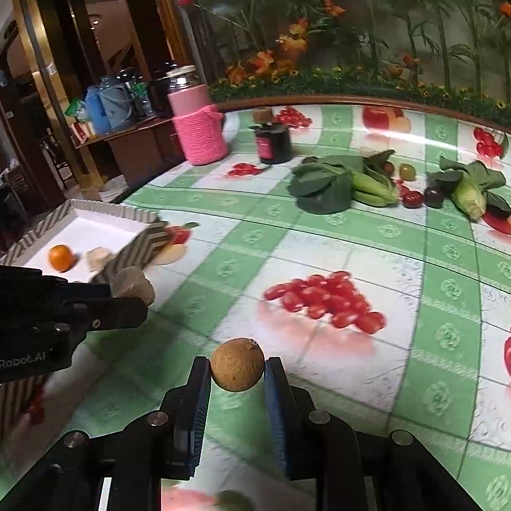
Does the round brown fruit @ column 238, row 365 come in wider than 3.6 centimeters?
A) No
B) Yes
A
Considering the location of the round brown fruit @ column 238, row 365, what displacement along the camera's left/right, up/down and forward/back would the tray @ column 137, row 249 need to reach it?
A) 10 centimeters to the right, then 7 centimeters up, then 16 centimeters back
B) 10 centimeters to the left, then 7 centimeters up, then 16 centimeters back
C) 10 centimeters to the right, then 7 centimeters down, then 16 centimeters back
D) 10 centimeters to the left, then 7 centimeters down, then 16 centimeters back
C
